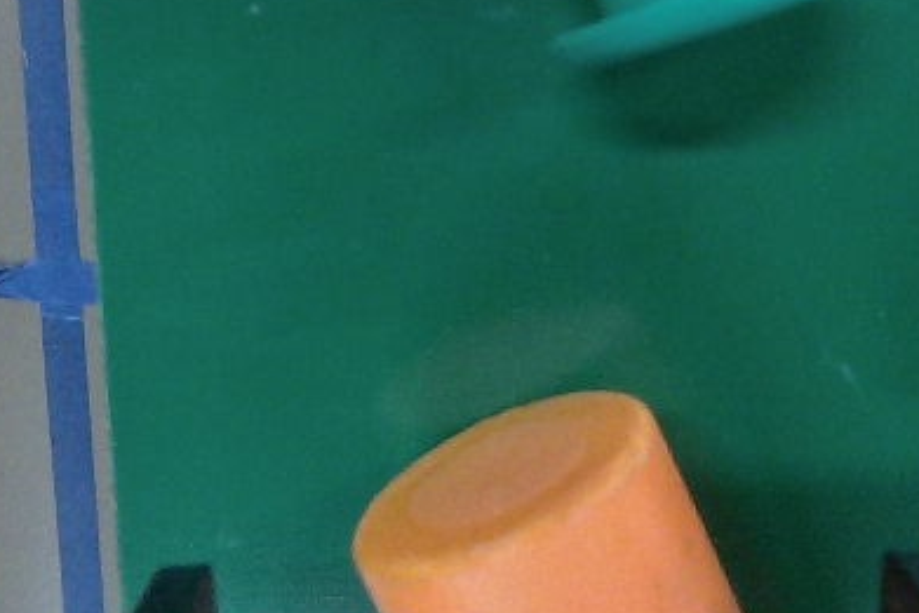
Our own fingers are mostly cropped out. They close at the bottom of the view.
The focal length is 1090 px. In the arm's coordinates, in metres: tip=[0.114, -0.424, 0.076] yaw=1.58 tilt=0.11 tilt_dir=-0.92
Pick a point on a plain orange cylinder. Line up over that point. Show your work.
Plain orange cylinder: at (565, 567)
Going straight down, the gripper lands at: (543, 591)
Offset right in the picture ≈ 0.003 m
Offset up in the picture ≈ 0.018 m
Picture right, in the arm's axes = (cos(yaw), sin(yaw)) = (cos(1.58), sin(1.58)) = (-0.009, 1.000)
Picture up, in the arm's axes = (-sin(yaw), cos(yaw)) = (-1.000, -0.009)
Move = offset right × picture right + offset up × picture up = 0.003 × (-0.009, 1.000) + 0.018 × (-1.000, -0.009) = (-0.018, 0.003) m
Goal = tip + move = (0.114, -0.424) + (-0.018, 0.003) = (0.096, -0.421) m
Distance to move = √((-0.018)² + 0.003²) = 0.018 m
Lined up before moving (within 0.02 m)? 0.018 < 0.02, so yes
